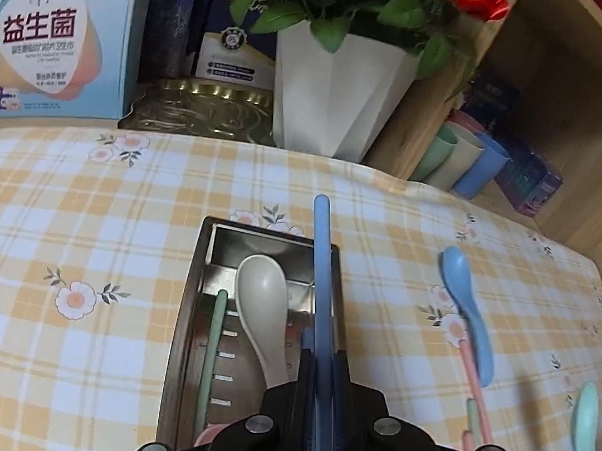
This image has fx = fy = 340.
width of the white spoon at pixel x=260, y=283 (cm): 2.9
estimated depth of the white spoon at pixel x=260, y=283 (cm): 22.8
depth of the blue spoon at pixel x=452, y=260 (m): 0.330
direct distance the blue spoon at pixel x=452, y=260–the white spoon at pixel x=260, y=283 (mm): 201
